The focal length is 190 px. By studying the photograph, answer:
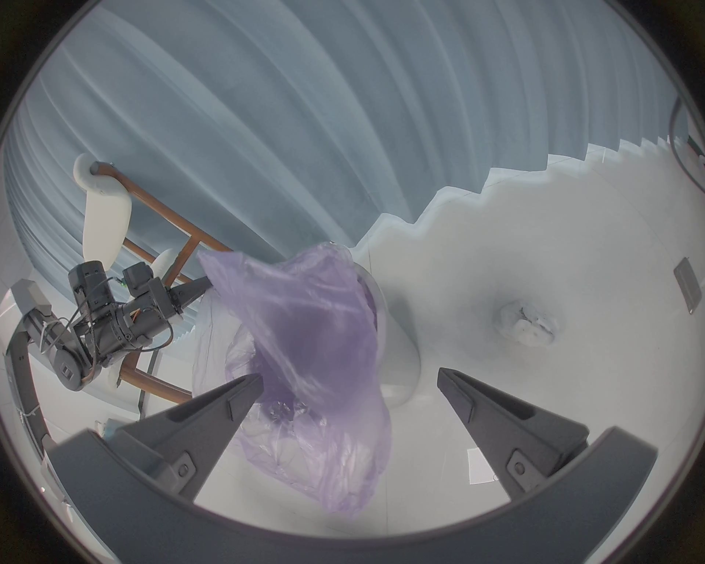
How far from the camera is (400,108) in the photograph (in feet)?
0.967

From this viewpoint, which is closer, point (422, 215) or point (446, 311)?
point (446, 311)

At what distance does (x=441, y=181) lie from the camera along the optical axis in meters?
0.446

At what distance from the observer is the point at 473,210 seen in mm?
421

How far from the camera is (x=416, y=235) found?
0.494 metres

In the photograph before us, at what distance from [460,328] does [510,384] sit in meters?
0.135

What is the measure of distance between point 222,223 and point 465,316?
2.317ft

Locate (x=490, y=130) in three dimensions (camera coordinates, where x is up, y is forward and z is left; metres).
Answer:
(0.333, 0.286, -0.302)

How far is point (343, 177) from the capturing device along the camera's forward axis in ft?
1.442

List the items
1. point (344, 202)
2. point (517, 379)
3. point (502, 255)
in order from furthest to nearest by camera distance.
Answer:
point (344, 202) > point (502, 255) > point (517, 379)

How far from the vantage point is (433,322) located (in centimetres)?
36.3

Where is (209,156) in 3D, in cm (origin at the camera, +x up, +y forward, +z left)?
(30.4, 34.1, 34.4)

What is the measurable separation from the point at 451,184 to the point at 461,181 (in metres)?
0.032

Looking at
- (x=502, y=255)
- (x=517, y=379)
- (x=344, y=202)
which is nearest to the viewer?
(x=517, y=379)

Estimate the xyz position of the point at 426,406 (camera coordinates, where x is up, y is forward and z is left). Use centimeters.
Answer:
(-22.0, 29.0, -13.2)

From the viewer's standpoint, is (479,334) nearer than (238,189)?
Yes

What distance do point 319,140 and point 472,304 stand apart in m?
0.478

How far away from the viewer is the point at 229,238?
55.7 cm

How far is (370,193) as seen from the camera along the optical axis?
1.658 ft

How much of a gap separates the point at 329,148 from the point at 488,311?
486mm

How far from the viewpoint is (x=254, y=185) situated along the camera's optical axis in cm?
43.6

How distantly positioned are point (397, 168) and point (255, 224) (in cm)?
39.2
